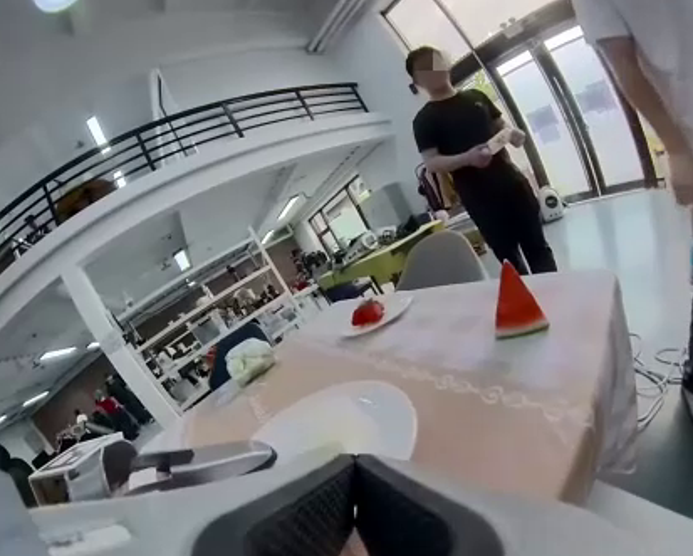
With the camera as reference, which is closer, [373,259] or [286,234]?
[373,259]

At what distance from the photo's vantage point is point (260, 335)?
106.7 cm

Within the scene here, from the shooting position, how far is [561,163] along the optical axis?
114.19 inches

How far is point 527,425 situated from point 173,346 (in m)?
3.818

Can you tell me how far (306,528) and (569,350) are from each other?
0.220 metres

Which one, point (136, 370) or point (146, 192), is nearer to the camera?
point (136, 370)

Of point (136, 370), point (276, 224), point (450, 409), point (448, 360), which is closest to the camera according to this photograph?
point (450, 409)

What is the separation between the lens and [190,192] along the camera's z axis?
2.783 meters

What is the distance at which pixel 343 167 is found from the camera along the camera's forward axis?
5.249m

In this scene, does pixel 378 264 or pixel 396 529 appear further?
pixel 378 264

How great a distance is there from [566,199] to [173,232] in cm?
596.8

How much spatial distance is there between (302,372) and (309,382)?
0.051m

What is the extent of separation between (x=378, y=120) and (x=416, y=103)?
76.2 centimetres

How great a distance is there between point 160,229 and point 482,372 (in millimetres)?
4322

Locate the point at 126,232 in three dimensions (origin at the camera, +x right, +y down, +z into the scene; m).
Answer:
(-2.482, -0.611, 2.419)

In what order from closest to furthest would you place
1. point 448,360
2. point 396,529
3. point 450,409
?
1. point 396,529
2. point 450,409
3. point 448,360

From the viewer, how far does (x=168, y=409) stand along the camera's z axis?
2.184m

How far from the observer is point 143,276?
3.780 metres

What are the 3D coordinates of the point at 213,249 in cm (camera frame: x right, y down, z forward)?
(-249.5, -59.6, 457.2)

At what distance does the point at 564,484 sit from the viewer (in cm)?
7.7

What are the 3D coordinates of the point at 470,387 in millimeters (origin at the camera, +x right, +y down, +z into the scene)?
(104, 88, 184)

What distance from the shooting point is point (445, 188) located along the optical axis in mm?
3873

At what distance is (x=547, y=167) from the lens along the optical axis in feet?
10.065
